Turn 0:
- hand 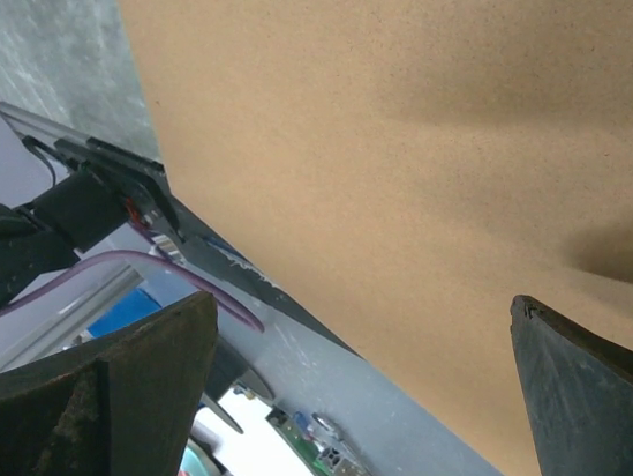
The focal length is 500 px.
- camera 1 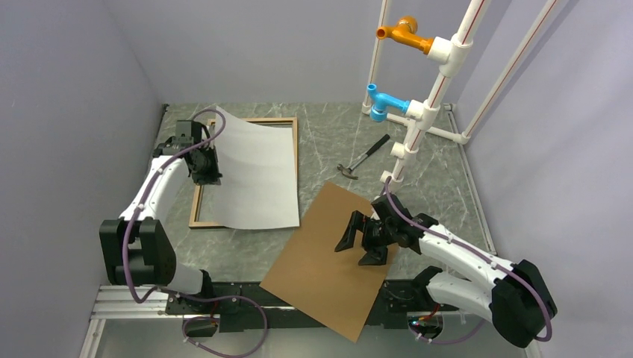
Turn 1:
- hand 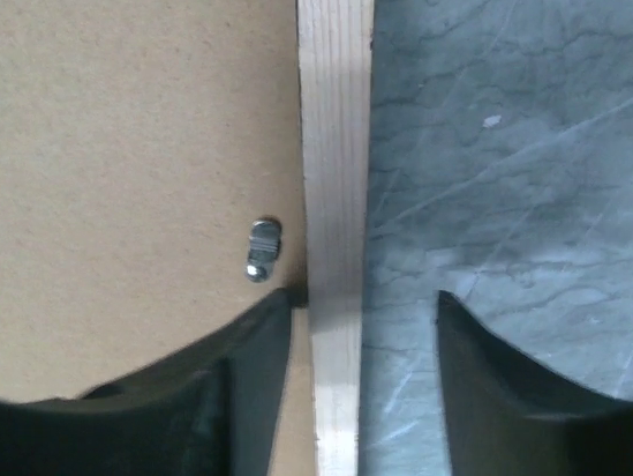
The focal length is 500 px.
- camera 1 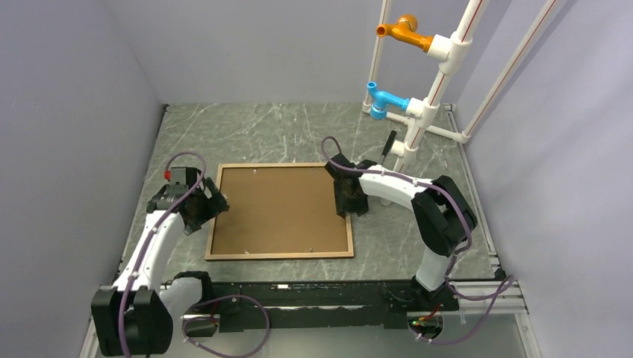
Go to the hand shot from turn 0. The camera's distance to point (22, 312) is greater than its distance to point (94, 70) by 42.7 centimeters.
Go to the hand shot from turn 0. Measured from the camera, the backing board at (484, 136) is 14.1 centimeters away.
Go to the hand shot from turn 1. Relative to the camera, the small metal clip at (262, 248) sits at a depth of 15.0 centimeters.
